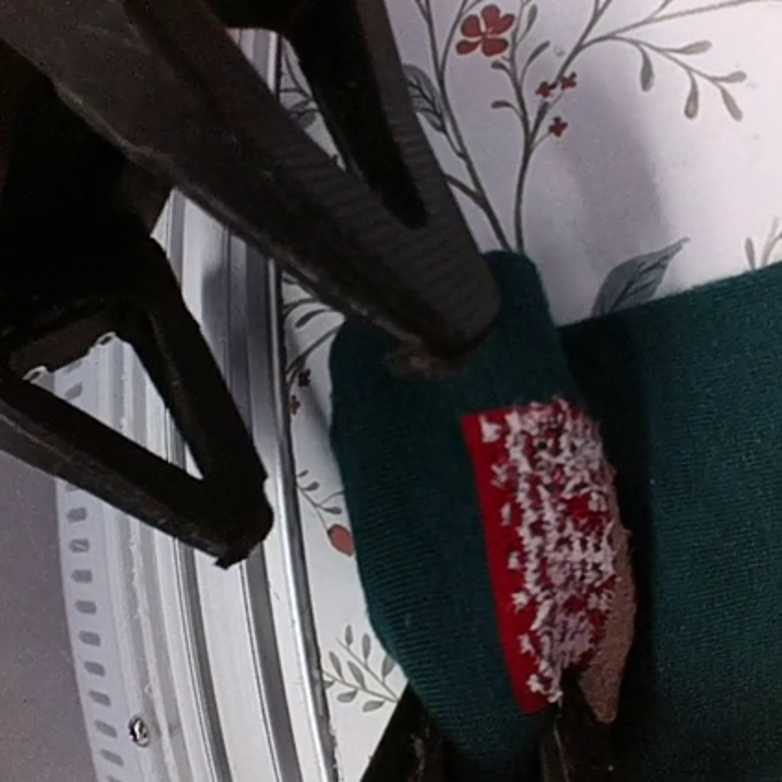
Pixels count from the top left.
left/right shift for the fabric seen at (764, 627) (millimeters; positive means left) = -41
